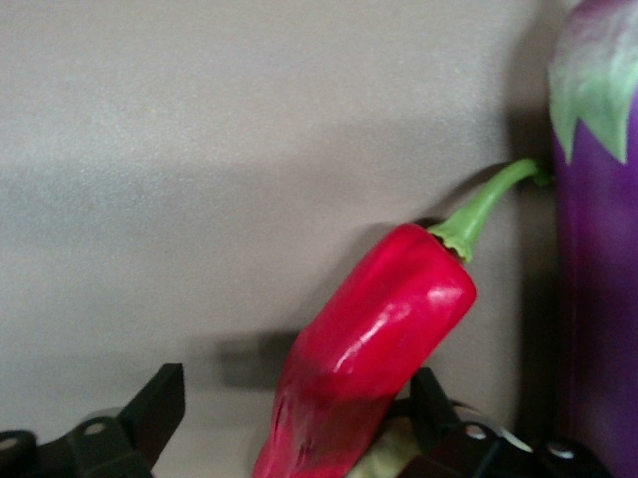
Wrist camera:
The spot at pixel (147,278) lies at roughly 15.3 centimeters from the camera.
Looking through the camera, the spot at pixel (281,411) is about 13.5 centimeters away.
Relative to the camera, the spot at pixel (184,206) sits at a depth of 14.6 centimeters.
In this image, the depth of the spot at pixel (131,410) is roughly 11.6 centimeters.
